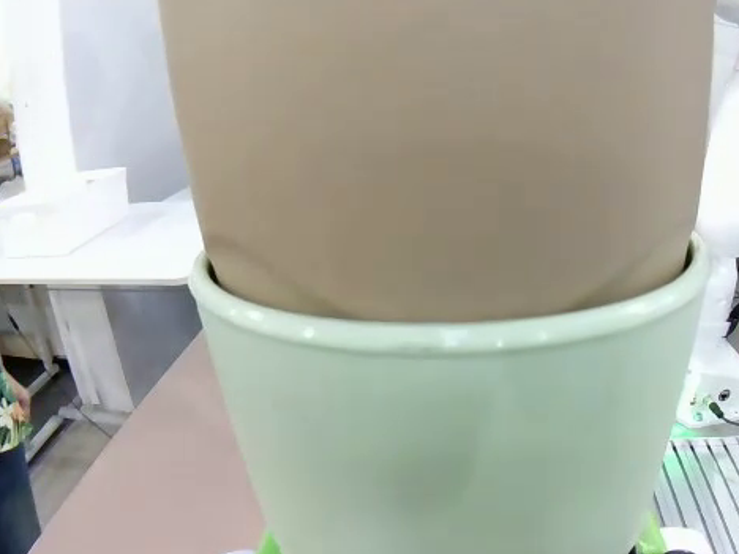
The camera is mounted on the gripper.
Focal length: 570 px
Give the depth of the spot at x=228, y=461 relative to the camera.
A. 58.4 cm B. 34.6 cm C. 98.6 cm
A
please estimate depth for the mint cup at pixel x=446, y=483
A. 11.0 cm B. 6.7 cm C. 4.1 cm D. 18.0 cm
B
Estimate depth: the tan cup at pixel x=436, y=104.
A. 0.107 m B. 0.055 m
B
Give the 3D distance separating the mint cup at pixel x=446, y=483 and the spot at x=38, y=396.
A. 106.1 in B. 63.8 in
A
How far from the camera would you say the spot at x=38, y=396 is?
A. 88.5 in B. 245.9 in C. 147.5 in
A
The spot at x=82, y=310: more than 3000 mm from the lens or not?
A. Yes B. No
B
